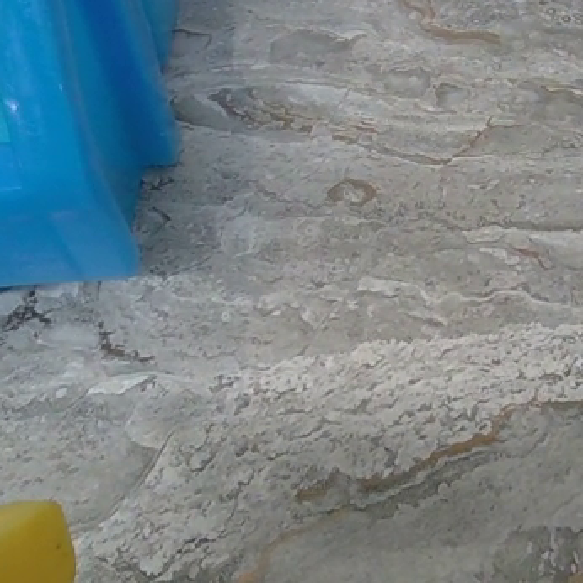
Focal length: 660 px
How far does the TCP still need to travel forward to reach the level of the blue bin seen at (7, 179), in centimeters? Just the number.
5.8

Sideways move to line up with the blue bin seen at (7, 179), please. (in centimeters)
7.7 left

Along the gripper frame's vertical axis, how far is the blue bin seen at (7, 179) from where the gripper points, in centimeters?
3.4 up

